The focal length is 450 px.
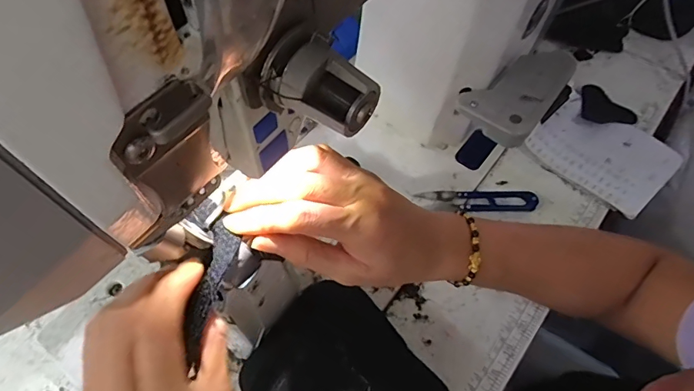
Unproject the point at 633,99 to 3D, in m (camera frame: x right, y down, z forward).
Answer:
(0.316, -0.106, 0.501)

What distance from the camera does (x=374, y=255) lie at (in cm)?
25.7

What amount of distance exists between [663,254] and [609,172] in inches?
4.40

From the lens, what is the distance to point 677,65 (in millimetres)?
511

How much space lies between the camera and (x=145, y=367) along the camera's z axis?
19.2cm

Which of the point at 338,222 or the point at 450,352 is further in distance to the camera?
the point at 450,352

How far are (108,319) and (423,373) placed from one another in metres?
0.233

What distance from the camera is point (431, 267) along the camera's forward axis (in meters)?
0.293

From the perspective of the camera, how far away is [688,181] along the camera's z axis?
1.649 feet

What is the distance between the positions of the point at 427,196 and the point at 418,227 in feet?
0.612

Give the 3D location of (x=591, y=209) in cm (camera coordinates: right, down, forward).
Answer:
(23.7, 1.4, 44.1)

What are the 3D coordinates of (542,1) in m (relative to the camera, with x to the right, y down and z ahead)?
(0.171, -0.170, 0.397)

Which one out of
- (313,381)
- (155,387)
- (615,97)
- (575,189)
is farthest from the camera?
(615,97)

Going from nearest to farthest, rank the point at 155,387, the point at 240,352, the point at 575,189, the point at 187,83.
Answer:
the point at 187,83
the point at 155,387
the point at 240,352
the point at 575,189

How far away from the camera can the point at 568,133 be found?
0.482m

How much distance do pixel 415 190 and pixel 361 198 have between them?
22.3 centimetres

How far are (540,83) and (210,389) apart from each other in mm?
359

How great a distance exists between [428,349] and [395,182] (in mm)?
166

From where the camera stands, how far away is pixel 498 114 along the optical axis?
1.301 ft

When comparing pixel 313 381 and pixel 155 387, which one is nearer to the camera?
pixel 155 387

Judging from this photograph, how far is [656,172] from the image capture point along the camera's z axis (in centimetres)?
44.1

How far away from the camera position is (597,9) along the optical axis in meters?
0.533

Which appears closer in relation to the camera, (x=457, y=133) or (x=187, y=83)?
(x=187, y=83)
